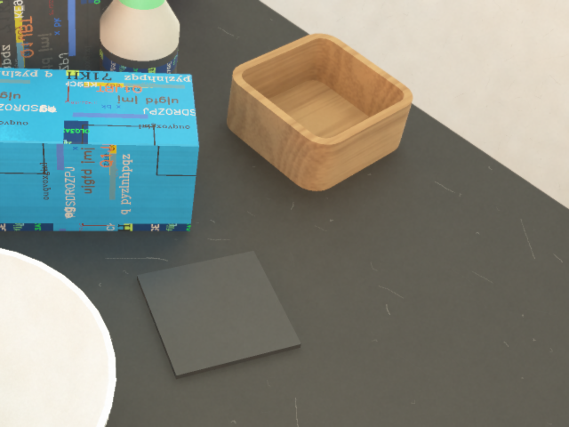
Q1. What's the distance from my viewpoint to point (21, 223) in cm?
A1. 55.6 cm, roughly.

Q2. Work out how far the tray at (322, 105) is from the camera's viewpoint. I need it in cm.
A2. 68.6 cm from the camera.

Q3. Estimate how far from the lens point (129, 19) is. I need it in cm.
A3. The depth is 57.8 cm.

Q4. Find the depth of the tile at (216, 313). I need it in cm.
A4. I'd say 53.4 cm.

Q5. How far do you reckon the tile at (216, 313) is from the tray at (322, 105) in cm?
A5. About 21.4 cm, straight-line.

